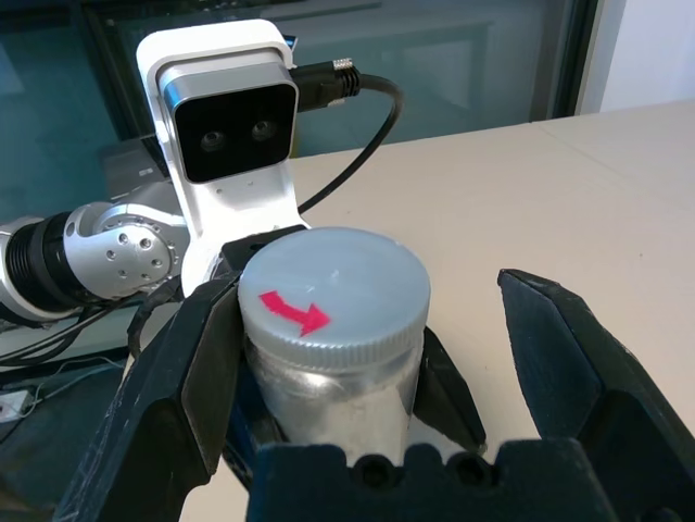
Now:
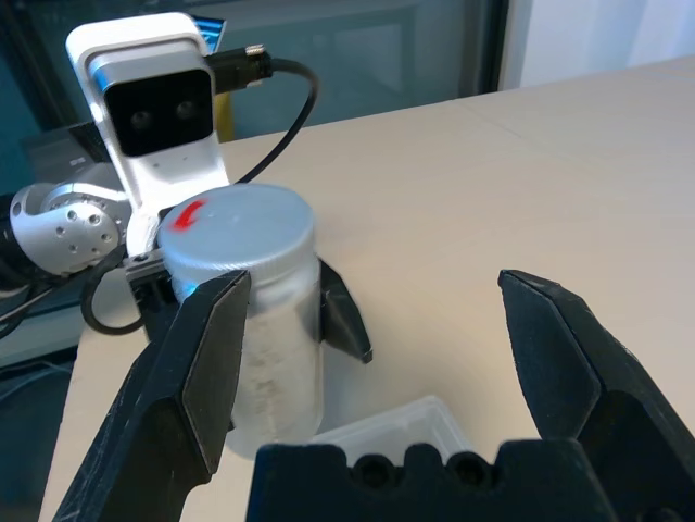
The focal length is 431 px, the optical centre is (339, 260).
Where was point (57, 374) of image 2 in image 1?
[114, 370]
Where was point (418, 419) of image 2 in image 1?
hidden
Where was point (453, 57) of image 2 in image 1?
[527, 76]
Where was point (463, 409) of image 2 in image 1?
hidden
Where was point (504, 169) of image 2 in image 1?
[589, 202]
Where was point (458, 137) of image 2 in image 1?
[536, 164]
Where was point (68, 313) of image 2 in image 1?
[128, 313]
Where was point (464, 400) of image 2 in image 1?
hidden
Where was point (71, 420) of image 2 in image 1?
hidden
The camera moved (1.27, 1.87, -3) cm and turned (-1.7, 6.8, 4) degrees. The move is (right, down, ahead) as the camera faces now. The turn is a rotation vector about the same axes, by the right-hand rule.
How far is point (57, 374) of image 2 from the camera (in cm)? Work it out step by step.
In image 1: (114, 370)
Lens distortion: small
With the camera's turn undone = (114, 370) rotated by (1.7, -6.8, -4) degrees = (55, 382)
Disparity in y = 382 - 374 = 8 px, too small to triangulate
Depth ≈ 137.3 cm
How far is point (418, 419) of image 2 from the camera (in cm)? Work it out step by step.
In image 1: hidden, so can't triangulate
Depth ≈ 27.6 cm
